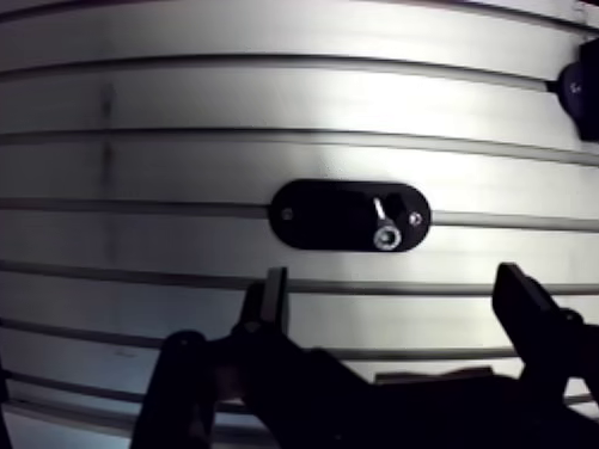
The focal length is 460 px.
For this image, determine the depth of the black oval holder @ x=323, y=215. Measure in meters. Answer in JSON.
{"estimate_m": 0.284}
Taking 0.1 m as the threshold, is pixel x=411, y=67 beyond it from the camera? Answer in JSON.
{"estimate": true}
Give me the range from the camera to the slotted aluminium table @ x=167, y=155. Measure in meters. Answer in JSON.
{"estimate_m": 0.298}
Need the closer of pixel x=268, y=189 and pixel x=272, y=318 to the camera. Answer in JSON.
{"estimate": "pixel x=272, y=318"}
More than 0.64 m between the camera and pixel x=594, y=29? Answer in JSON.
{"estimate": false}
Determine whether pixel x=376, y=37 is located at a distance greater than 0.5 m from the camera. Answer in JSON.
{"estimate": false}
